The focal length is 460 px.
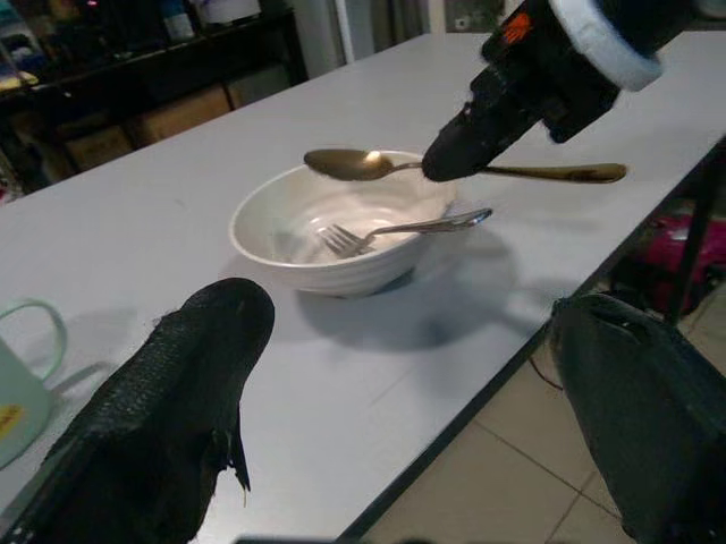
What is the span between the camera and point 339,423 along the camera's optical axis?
25.0 centimetres

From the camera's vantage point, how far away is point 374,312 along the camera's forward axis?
309mm

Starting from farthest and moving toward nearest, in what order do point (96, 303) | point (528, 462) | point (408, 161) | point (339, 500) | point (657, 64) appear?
point (528, 462) → point (96, 303) → point (408, 161) → point (339, 500) → point (657, 64)

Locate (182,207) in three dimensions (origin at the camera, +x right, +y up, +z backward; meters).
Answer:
(-0.195, 0.067, -0.485)

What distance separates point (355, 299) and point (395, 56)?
671 mm

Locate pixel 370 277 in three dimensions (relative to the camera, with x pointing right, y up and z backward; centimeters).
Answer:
(0.2, -0.3, -27.9)

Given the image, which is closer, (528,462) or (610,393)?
(610,393)

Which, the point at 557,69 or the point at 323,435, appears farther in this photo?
the point at 323,435

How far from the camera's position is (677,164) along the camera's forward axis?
383mm

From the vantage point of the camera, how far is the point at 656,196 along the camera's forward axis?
354 mm

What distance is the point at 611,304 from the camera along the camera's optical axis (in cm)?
8.5

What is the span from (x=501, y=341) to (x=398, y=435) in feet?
0.28

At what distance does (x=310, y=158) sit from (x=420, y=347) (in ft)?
0.43

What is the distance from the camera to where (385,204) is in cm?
36.2

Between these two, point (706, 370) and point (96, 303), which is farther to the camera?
point (96, 303)

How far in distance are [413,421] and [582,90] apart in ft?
0.57

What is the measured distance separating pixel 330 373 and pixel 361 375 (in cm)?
1.9

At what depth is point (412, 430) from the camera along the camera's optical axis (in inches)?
9.42

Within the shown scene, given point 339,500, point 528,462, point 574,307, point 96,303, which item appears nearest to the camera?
point 574,307

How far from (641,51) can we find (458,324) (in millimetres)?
174

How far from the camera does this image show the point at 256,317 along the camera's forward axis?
3.66 inches

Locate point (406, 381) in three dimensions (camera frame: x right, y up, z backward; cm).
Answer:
(2.2, -6.3, -26.3)

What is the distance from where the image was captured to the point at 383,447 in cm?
23.5
